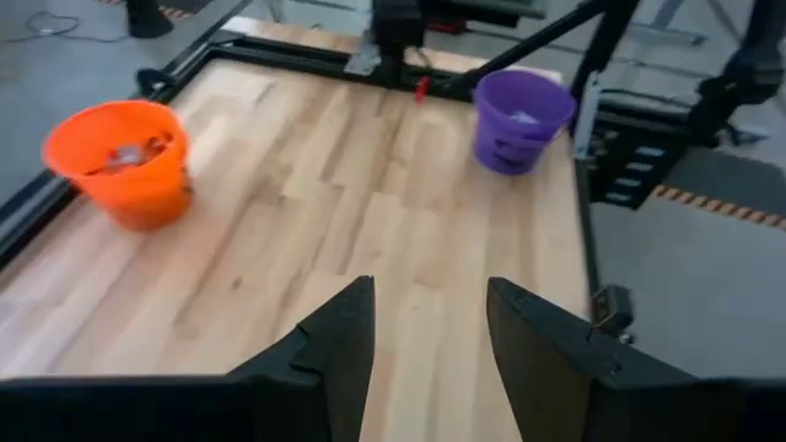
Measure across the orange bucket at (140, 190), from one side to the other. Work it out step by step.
Real span ≈ 14.8 cm
Opposite edges: (94, 201), (168, 108)
Span in the image = √((168 − 94)² + (201 − 108)²) = 119 px
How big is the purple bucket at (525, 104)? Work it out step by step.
Real span ≈ 17.3 cm
Opposite edges: (490, 168), (537, 75)
Span in the image = √((537 − 490)² + (168 − 75)²) = 104 px
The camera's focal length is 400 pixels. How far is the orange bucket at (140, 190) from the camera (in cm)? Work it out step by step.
Distance from the camera = focal length × real span / span in the image = 400 × 14.8 / 119 = 49.7 cm
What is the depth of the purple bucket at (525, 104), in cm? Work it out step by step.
Distance from the camera = focal length × real span / span in the image = 400 × 17.3 / 104 = 66.5 cm
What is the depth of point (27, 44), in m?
2.23
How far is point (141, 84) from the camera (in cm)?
71.5
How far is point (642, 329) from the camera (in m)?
1.48
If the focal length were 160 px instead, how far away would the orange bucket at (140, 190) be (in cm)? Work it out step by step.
Distance from the camera = focal length × real span / span in the image = 160 × 14.8 / 119 = 19.9 cm
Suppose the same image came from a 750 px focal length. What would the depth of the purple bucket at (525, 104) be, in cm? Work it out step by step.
Distance from the camera = focal length × real span / span in the image = 750 × 17.3 / 104 = 124.8 cm
